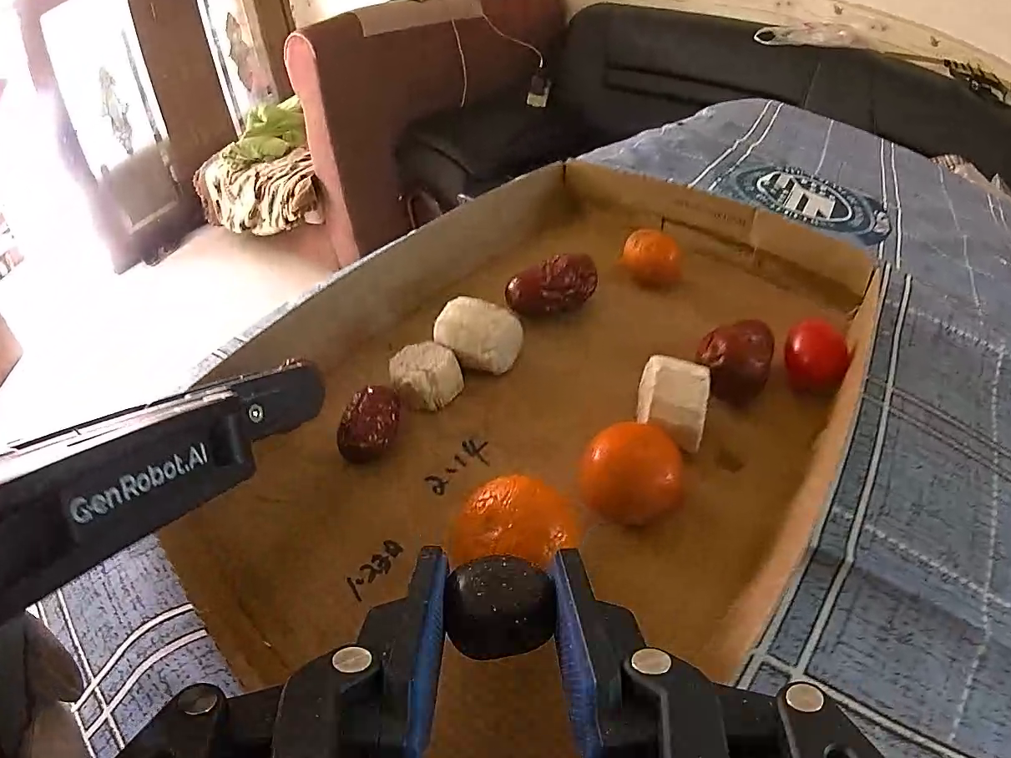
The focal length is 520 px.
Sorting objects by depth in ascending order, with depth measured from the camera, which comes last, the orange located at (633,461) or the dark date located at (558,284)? The dark date
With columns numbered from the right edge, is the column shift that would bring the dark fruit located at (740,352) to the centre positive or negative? Positive
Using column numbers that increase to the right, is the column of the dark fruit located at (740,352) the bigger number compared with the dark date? Yes
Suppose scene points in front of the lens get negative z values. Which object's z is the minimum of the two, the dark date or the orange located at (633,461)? The dark date
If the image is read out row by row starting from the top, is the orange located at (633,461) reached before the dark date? No
